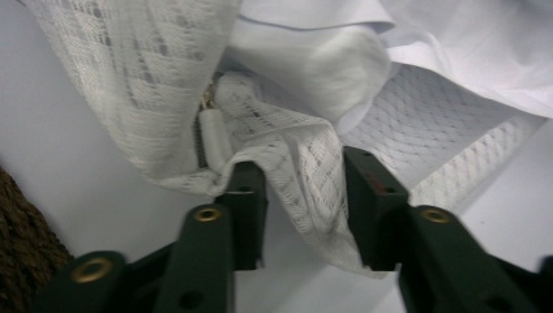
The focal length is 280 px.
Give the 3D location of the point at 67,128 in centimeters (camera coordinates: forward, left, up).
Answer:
(14.2, 10.6, 1.4)

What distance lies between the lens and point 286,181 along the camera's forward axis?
0.090m

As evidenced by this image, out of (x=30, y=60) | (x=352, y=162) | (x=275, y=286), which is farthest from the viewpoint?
(x=30, y=60)

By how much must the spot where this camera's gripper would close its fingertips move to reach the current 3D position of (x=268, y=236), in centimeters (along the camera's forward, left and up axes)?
(2.2, 1.4, -3.1)

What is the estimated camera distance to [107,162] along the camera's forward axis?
139 mm

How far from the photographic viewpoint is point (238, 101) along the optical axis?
95 millimetres

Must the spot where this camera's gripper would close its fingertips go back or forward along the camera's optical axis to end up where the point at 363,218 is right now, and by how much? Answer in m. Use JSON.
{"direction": "back", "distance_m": 0.034}

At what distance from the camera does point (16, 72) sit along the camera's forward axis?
0.149m

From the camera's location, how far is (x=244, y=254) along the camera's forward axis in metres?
0.075

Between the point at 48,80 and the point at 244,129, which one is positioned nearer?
the point at 244,129

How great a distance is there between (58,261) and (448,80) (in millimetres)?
191

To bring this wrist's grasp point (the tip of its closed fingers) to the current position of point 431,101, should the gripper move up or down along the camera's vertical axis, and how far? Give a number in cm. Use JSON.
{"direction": "up", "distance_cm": 3.5}

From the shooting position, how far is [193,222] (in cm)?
6.7

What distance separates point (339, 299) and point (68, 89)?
173 millimetres

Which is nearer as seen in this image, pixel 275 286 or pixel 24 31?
pixel 275 286

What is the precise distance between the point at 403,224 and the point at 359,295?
0.076m

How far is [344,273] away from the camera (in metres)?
0.133

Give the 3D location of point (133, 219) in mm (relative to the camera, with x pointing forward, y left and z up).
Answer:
(132, 67, -30)

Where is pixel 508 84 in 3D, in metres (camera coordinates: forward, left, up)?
(0.152, -0.125, 0.039)

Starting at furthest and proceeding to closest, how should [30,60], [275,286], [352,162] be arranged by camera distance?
[30,60]
[275,286]
[352,162]

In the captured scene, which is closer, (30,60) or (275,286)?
(275,286)

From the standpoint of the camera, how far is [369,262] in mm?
75

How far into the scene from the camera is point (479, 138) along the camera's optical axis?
134 mm

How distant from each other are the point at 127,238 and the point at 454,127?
6.47 inches

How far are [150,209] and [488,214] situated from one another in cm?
17.0

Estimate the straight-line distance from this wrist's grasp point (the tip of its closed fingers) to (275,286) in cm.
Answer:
5.5

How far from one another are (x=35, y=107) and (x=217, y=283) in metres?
0.155
